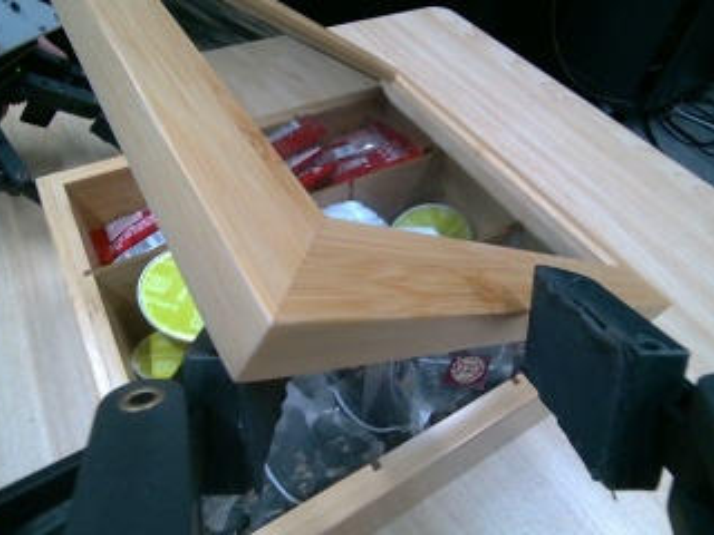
**Is it the case that the spot at x=712, y=451 lies farther from the camera than the spot at x=3, y=61? Reply YES or NO.**
NO

**distance camera the spot at x=449, y=342
Measure in centimeters. Spell it out.**
Ten centimetres

**Is it the case that the spot at x=574, y=25 lies farther from the camera than the spot at x=567, y=215? Reply YES or NO.**
YES

**For this image, determine the depth of the spot at x=389, y=117. Measure in centimeters. Spell it out.**
Thirty-three centimetres

**Distance of the spot at x=215, y=411 from the lens (centimeters)? Spell it out.**
Seven centimetres

**Find the distance between the spot at x=3, y=61 and the spot at x=389, y=117. Measure in centimeters. Spell it out.**
Twenty-three centimetres

